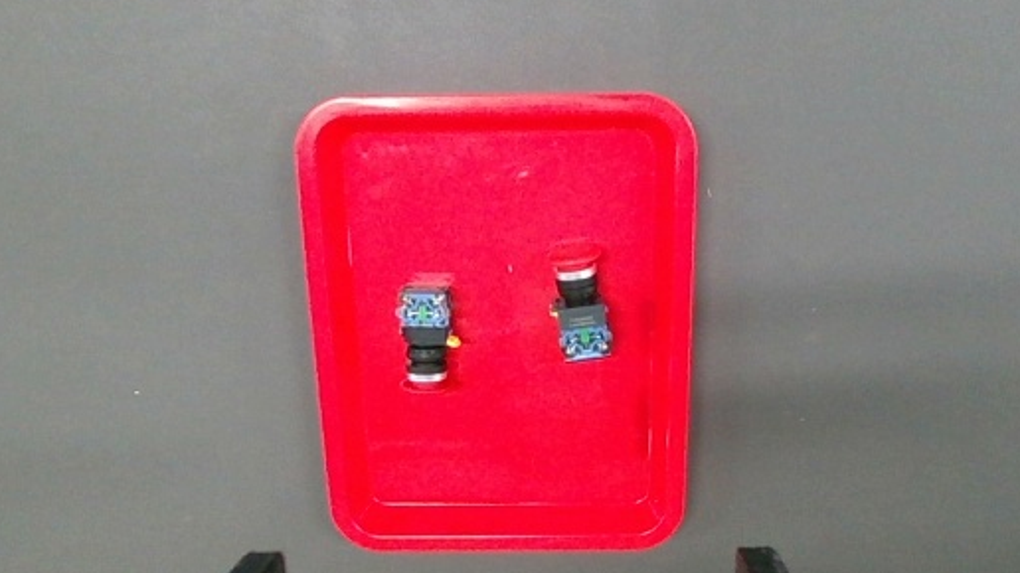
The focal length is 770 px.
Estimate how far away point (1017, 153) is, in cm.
53.0
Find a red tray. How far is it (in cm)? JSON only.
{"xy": [538, 449], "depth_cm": 58.7}
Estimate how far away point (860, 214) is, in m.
0.541
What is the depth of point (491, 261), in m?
0.549
